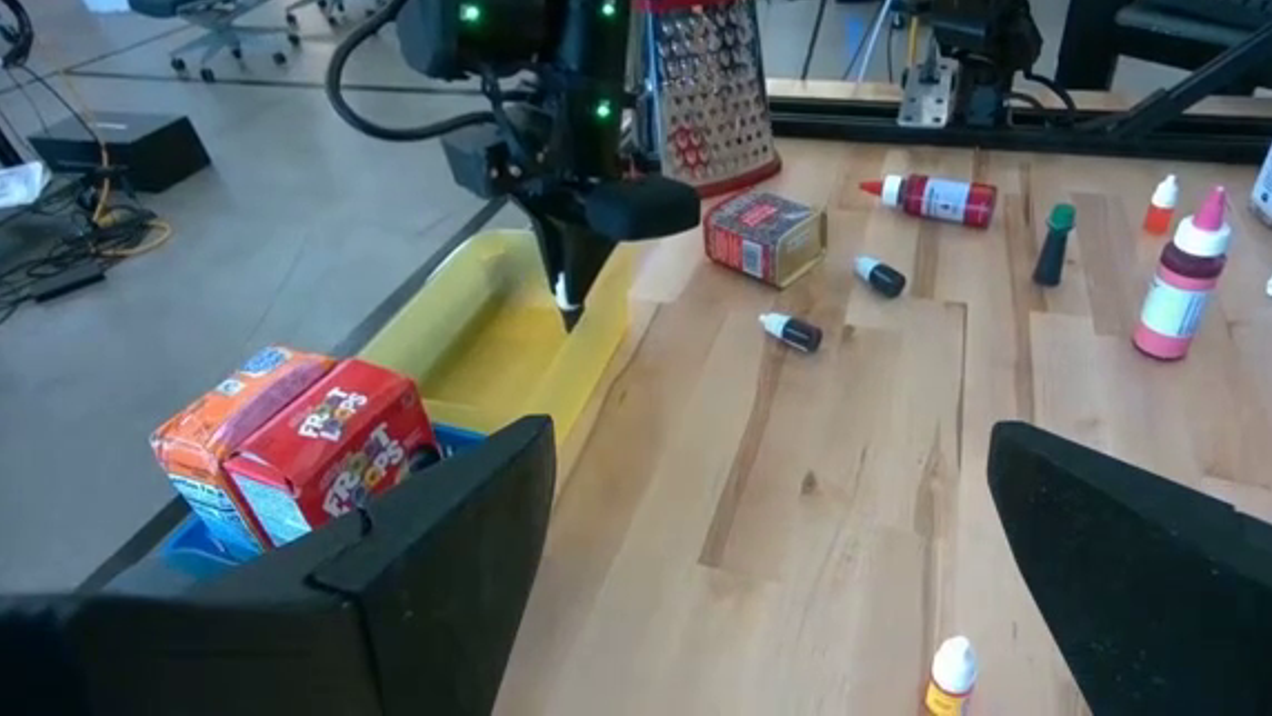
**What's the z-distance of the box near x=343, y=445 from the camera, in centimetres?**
30.4

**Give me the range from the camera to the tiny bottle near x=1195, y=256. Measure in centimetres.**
38.8

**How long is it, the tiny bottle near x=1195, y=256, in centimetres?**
10.1

